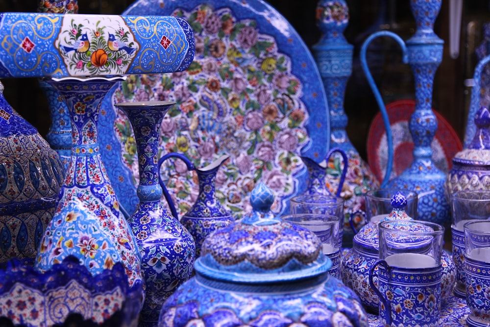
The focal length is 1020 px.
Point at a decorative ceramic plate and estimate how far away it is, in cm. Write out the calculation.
Location: (406, 141)
Edges: (368, 140), (460, 141)
Size in pixels = sqrt((460 - 368)^2 + (141 - 140)^2) = 92 px
Actual size ≈ 14.3 cm
Distance = focal length * actual size / size in pixels = 1020 * 14.3 / 92 = 158.5 cm
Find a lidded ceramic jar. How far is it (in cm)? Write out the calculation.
Location: (371, 254)
Edges: (341, 265), (446, 252)
Size in pixels = sqrt((446 - 341)^2 + (265 - 252)^2) = 106 px
Actual size ≈ 12.1 cm
Distance = focal length * actual size / size in pixels = 1020 * 12.1 / 106 = 116.4 cm
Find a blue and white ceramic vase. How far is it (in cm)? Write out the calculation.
Location: (87, 193)
Edges: (80, 78), (93, 272)
Size in pixels = sqrt((93 - 80)^2 + (272 - 78)^2) = 194 px
Actual size ≈ 19.5 cm
Distance = focal length * actual size / size in pixels = 1020 * 19.5 / 194 = 102.5 cm
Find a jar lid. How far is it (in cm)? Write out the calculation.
Location: (261, 248)
Edges: (202, 249), (321, 247)
Size in pixels = sqrt((321 - 202)^2 + (249 - 247)^2) = 119 px
Actual size ≈ 11.2 cm
Distance = focal length * actual size / size in pixels = 1020 * 11.2 / 119 = 96.0 cm
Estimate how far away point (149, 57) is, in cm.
102.7
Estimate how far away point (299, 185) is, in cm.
142.8
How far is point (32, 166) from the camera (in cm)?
111.7
